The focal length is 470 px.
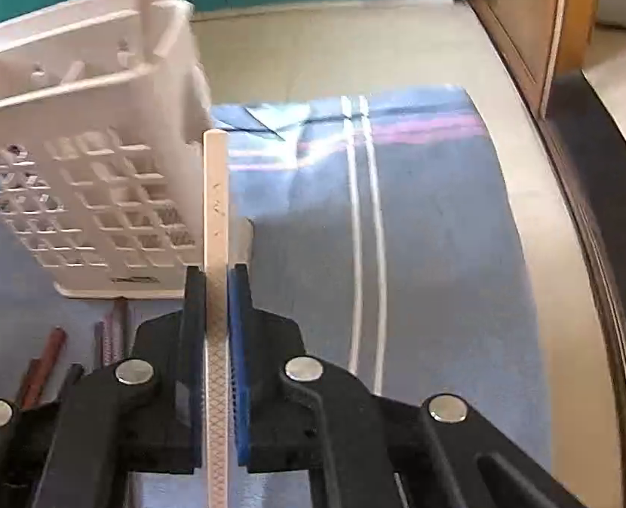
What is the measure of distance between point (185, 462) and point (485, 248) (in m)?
0.223

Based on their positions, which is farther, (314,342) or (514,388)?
(314,342)

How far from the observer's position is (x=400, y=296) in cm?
25.3

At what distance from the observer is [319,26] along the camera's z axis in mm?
1315

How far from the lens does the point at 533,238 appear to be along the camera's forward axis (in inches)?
31.92

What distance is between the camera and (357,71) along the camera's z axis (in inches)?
45.59

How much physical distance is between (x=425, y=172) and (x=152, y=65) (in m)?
0.194

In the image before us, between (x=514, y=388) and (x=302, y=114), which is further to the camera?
(x=302, y=114)

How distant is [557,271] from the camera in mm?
764

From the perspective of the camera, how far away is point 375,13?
4.399 feet

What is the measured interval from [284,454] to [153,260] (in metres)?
0.203

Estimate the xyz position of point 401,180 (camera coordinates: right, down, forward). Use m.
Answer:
(0.058, -0.046, 0.295)

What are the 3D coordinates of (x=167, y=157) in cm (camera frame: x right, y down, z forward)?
(-6.3, -4.1, 19.1)

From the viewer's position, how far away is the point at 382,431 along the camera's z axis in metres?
0.071

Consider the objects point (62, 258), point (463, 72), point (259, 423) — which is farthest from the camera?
point (463, 72)

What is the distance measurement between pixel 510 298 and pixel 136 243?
20.5 cm

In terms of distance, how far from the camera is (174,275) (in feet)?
0.876

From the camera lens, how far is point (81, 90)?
0.157 m

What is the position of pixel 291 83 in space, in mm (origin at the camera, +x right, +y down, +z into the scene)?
(-49, -442, 1156)

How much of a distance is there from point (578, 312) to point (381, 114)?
59.7 cm

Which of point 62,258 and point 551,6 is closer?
point 62,258

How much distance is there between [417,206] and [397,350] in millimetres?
93

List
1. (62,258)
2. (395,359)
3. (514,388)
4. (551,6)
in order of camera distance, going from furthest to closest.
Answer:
1. (551,6)
2. (62,258)
3. (395,359)
4. (514,388)
